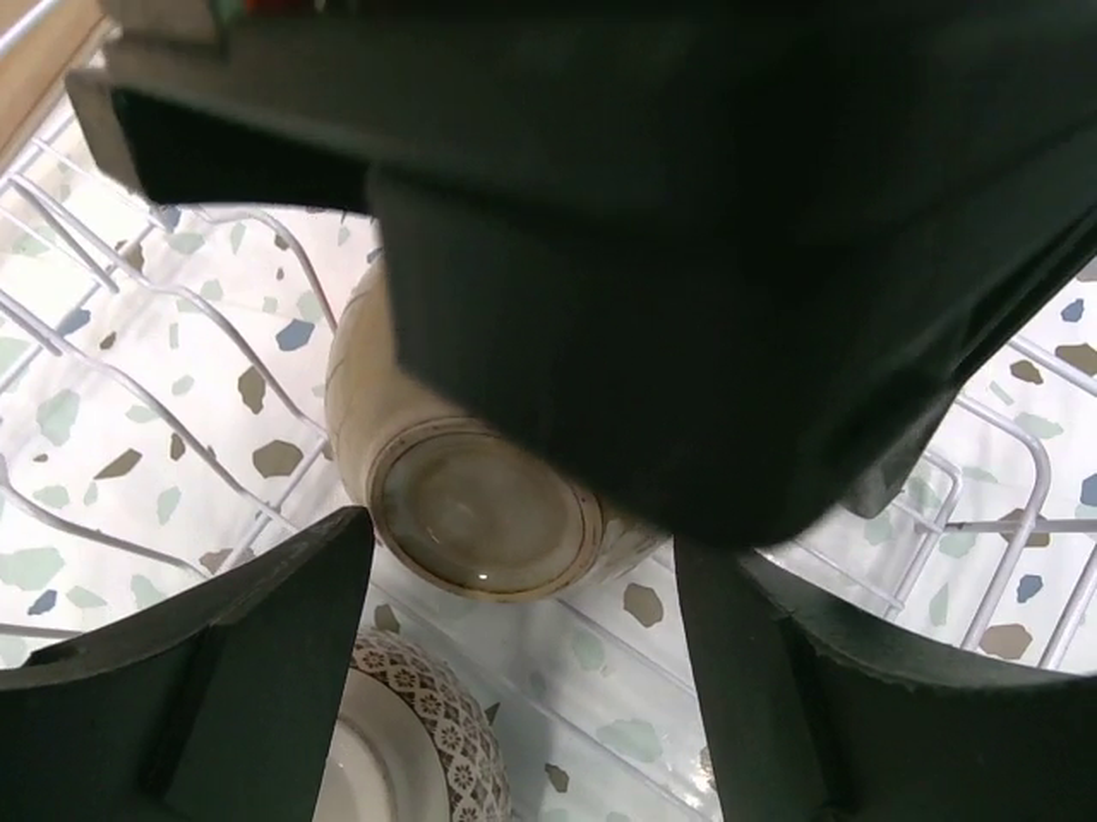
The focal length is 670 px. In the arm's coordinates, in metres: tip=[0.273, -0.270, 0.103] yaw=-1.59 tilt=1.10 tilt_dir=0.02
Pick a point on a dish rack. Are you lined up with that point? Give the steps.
Dish rack: at (165, 333)
Spot straight below the gripper: (522, 526)
Error right in the image ≈ -0.154 m
Error up in the image ≈ 0.086 m
Image right, in the arm's axes = (cos(yaw), sin(yaw)) = (cos(-1.59), sin(-1.59)) = (-0.019, -1.000)
Image up, in the arm's axes = (-sin(yaw), cos(yaw)) = (1.000, -0.019)
Move = error right · image right + error up · image up = -0.154 · (-0.019, -1.000) + 0.086 · (1.000, -0.019) = (0.089, 0.152) m
Goal = tip + move = (0.273, -0.270) + (0.089, 0.152) = (0.362, -0.118) m
Distance to move = √(0.089² + 0.152²) = 0.176 m
Lined up (within 0.02 m)? 0.176 ≥ 0.02, so no
